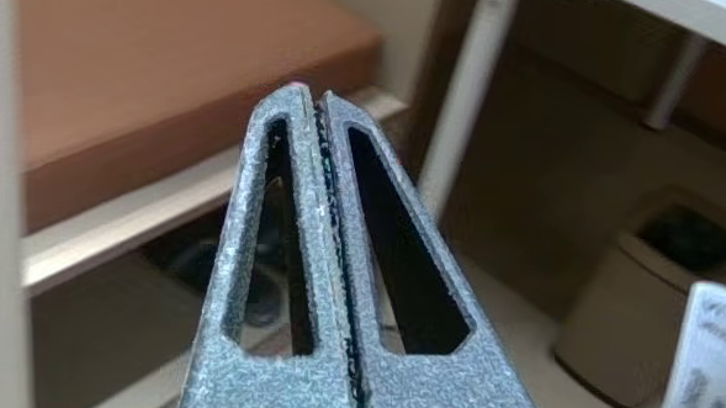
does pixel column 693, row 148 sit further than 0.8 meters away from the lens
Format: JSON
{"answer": true}
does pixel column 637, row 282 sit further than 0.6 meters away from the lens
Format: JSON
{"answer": true}
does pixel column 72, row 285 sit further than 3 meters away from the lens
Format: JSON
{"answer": false}
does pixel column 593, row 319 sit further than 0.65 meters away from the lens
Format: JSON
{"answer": true}
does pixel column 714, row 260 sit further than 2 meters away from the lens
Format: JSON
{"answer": false}
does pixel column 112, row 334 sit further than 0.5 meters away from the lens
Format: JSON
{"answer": true}
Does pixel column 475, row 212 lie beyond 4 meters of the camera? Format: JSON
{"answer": false}
